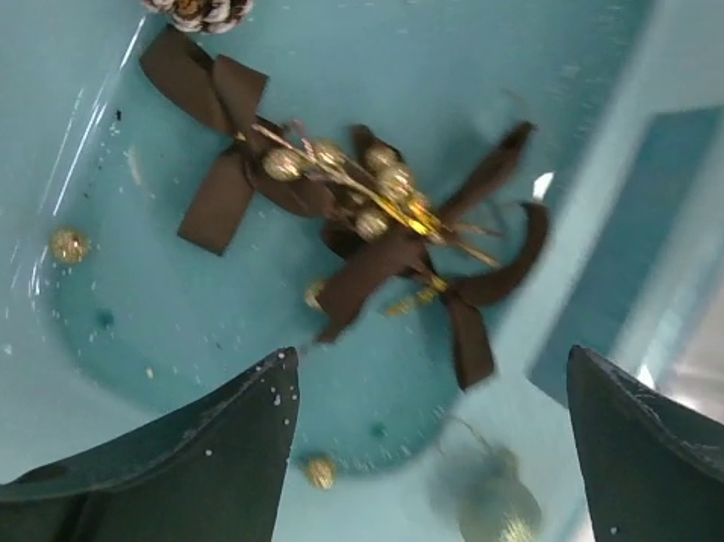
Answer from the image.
> Would the left arm have the shorter reach to the glittery gold bauble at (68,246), if arms stood at the photo's left and right edges?
yes
> If this photo were cropped to just its left half, would most of the glittery gold bauble survive the crop?
yes
